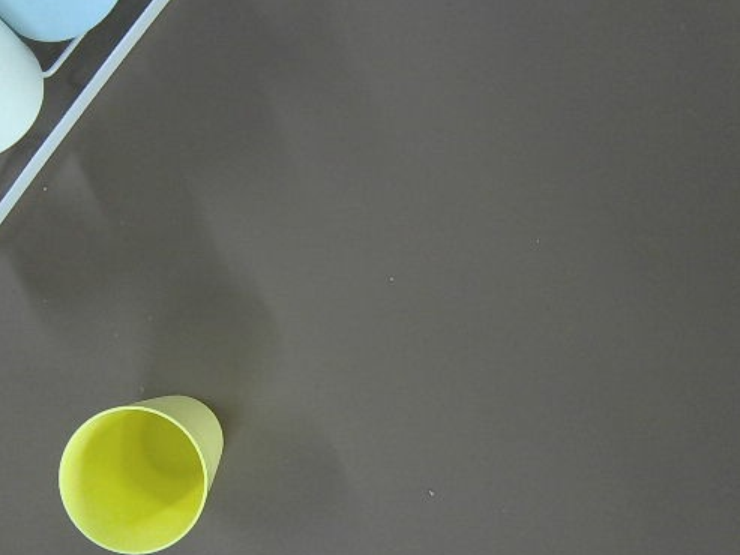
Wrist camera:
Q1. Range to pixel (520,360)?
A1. 419 millimetres.

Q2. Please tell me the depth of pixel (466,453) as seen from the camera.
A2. I'd estimate 421 millimetres.

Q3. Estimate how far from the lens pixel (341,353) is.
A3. It's roughly 421 millimetres from the lens.

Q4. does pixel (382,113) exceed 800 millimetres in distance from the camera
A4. nope

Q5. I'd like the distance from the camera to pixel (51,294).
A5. I'd estimate 422 millimetres.

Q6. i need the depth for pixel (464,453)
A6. I'd estimate 421 millimetres.

